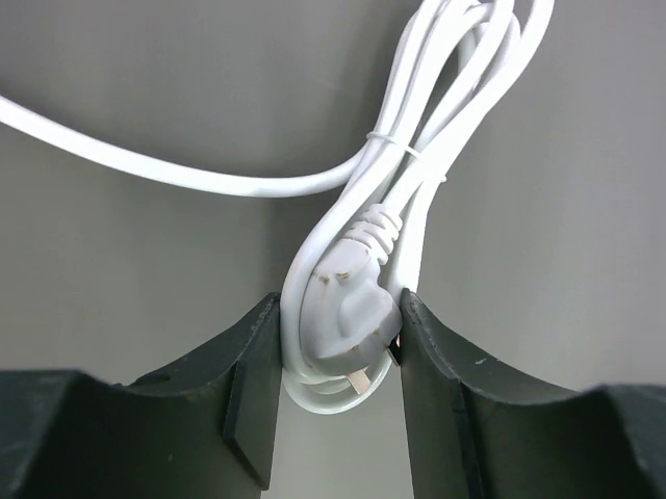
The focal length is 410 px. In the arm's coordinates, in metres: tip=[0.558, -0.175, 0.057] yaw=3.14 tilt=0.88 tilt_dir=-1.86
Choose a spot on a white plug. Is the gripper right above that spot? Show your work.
White plug: pixel (349, 297)
Spot straight below the gripper: (340, 302)
Gap right in the picture ≈ -0.006 m, ignoring height (the point only appears right of the landing spot because of the viewpoint)
Gap up in the picture ≈ 0.006 m
Picture right, in the arm's axes = (cos(yaw), sin(yaw)) = (cos(3.14), sin(3.14)) = (-1.000, 0.002)
Picture up, in the arm's axes = (-sin(yaw), cos(yaw)) = (-0.002, -1.000)
Move = gap right × picture right + gap up × picture up = -0.006 × (-1.000, 0.002) + 0.006 × (-0.002, -1.000) = (0.006, -0.006) m
New position = tip + move = (0.558, -0.175) + (0.006, -0.006) = (0.564, -0.181) m
Distance to move = √(0.006² + (-0.006)²) = 0.008 m
Lined up (within 0.02 m)? 0.008 < 0.02, so yes
